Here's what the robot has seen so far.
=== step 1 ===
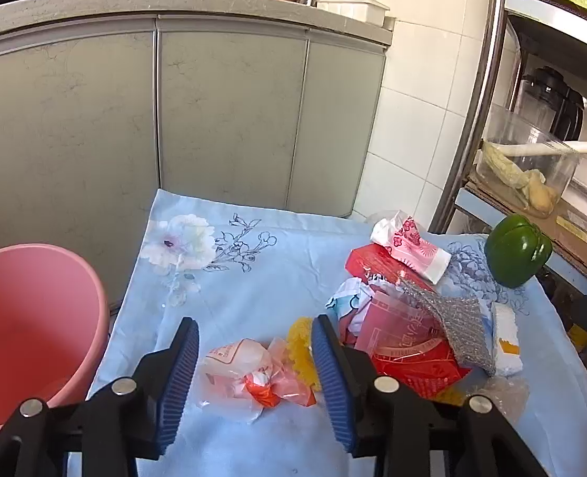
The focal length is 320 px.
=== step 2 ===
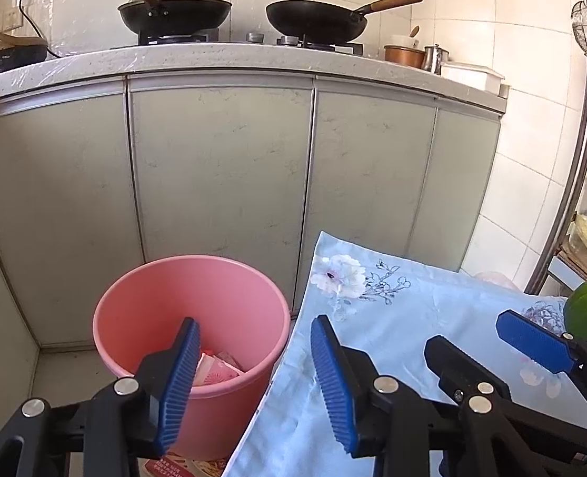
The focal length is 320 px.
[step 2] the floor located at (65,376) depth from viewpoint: 66.9 centimetres
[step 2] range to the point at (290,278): 90.8 centimetres
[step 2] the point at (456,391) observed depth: 11.1 centimetres
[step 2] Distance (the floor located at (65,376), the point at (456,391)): 93.8 centimetres
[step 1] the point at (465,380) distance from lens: 23.9 centimetres
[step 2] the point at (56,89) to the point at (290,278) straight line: 75.1 centimetres
